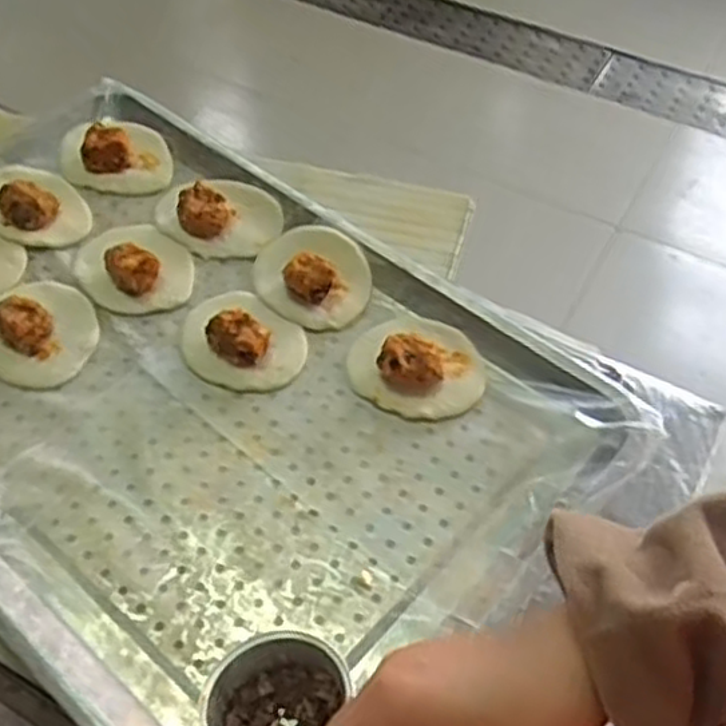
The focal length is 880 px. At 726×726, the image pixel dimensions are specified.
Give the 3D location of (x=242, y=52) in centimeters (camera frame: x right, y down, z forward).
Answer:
(-28.6, -73.5, 209.2)

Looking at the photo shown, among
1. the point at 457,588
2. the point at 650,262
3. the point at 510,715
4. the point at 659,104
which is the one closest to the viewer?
the point at 510,715

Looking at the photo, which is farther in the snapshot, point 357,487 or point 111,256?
point 111,256

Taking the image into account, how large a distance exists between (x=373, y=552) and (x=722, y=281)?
1450 mm

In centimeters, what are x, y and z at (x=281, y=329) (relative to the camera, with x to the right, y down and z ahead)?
(-6.0, -2.5, 65.1)

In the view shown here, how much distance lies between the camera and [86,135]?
28.71 inches

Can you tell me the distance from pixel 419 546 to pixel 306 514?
0.247ft

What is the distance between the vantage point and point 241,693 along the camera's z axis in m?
0.495

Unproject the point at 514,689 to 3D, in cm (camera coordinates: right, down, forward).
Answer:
(5.4, 11.7, 32.0)

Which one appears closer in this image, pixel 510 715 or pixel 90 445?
pixel 510 715

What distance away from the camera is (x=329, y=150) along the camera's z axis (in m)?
2.071

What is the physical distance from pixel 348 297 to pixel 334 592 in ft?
0.752

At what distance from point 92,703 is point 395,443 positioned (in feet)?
0.826

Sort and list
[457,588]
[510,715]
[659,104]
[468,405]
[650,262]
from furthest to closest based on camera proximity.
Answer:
[659,104]
[650,262]
[468,405]
[457,588]
[510,715]

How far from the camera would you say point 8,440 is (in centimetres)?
59.8

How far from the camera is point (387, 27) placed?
203.6cm

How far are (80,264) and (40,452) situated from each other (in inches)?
6.57

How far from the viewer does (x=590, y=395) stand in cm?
61.4

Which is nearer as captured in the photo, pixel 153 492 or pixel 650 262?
pixel 153 492

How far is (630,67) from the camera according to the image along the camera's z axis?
6.617 feet

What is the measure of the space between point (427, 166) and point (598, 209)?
37.4 centimetres

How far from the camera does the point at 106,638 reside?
0.520 metres

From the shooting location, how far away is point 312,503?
22.86 inches
